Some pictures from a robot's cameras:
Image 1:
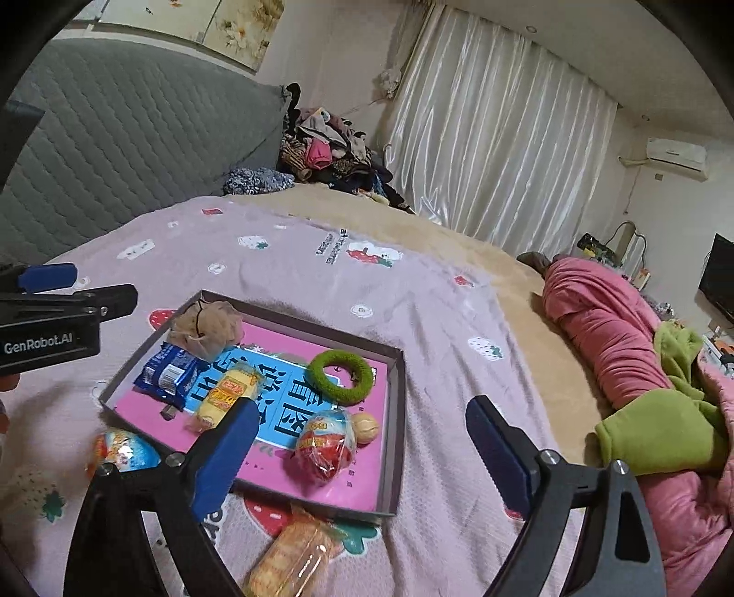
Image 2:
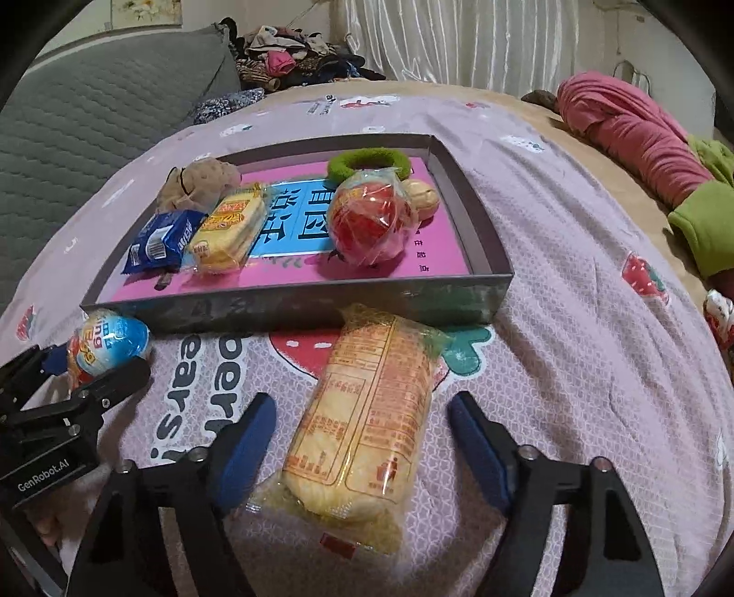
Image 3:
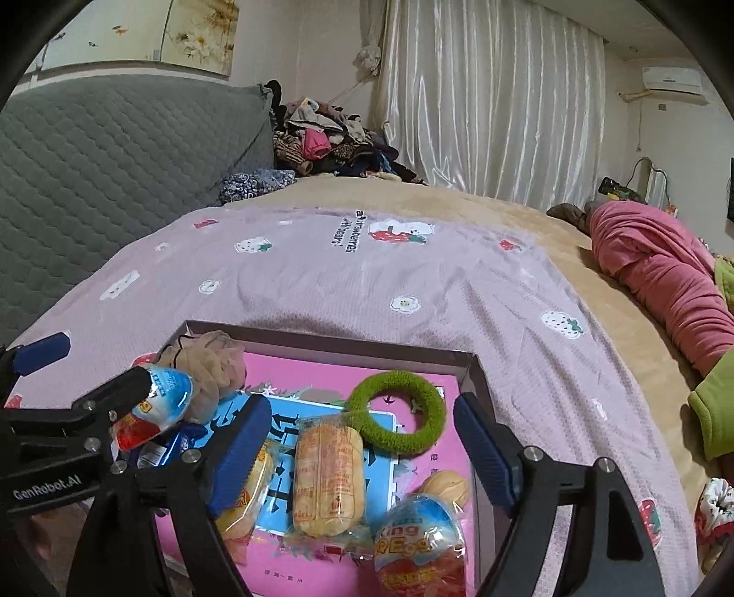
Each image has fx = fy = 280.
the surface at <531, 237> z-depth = 26.6 inches
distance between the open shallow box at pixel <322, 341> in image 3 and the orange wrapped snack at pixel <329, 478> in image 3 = 5.4 inches
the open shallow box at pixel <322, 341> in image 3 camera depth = 10.5 inches
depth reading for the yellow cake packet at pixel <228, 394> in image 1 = 9.8 inches
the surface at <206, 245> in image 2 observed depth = 6.2 inches
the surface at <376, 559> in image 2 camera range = 2.8 inches
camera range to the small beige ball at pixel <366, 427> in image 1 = 10.5 inches
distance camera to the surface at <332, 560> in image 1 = 6.6 inches
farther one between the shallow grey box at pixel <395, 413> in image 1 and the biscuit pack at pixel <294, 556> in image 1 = the shallow grey box
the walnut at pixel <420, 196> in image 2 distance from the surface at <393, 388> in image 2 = 5.6 inches
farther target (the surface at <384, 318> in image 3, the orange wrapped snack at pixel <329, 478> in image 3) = the surface at <384, 318> in image 3
